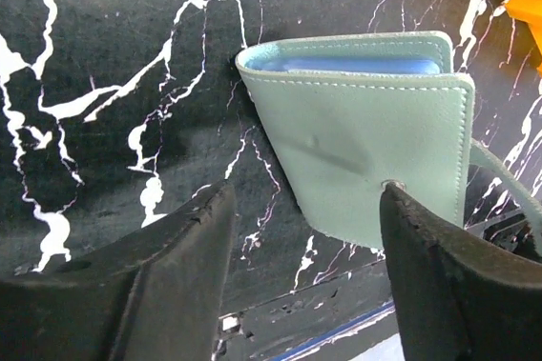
Measure the sideways offset of the card holder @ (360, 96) from the jaws. (Unit: cm) -> Right by 1.7 cm
How much approach distance remains between the fingertips and the card holder (cm)? -> 1.0 cm
